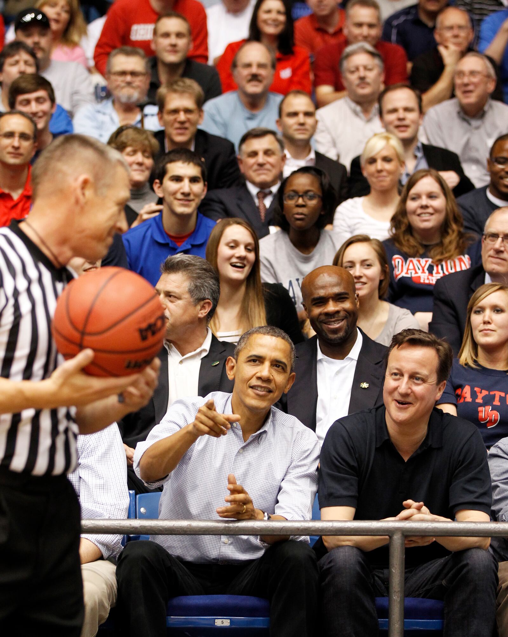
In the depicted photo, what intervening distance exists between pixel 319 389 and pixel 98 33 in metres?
9.52

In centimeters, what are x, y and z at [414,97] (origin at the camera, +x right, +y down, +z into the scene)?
(129, -178, 1380)

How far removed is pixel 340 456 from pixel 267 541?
545 millimetres

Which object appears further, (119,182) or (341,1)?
(341,1)

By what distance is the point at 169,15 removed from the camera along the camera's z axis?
1487 centimetres

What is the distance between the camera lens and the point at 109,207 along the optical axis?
455 centimetres

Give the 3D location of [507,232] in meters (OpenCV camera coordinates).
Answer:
(1.48, -0.50, 10.07)

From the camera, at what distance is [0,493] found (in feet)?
14.0

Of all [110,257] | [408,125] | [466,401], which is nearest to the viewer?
[466,401]

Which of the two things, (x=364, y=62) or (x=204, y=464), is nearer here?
(x=204, y=464)

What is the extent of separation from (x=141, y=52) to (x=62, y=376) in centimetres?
1051

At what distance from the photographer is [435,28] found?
57.0 feet

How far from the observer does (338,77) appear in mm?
16531

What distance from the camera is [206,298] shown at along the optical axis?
9.03 meters

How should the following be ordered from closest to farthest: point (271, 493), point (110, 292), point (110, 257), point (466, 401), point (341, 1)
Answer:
1. point (110, 292)
2. point (271, 493)
3. point (466, 401)
4. point (110, 257)
5. point (341, 1)

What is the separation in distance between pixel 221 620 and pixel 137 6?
10418mm

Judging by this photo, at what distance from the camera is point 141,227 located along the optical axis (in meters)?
11.5

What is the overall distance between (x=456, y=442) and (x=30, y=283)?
334 cm

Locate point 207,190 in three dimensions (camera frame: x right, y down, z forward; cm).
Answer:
(-36, -99, 1333)

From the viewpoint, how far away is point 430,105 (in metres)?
16.1

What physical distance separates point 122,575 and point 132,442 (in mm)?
1659

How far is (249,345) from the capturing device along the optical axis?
301 inches

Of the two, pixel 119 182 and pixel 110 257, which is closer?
pixel 119 182
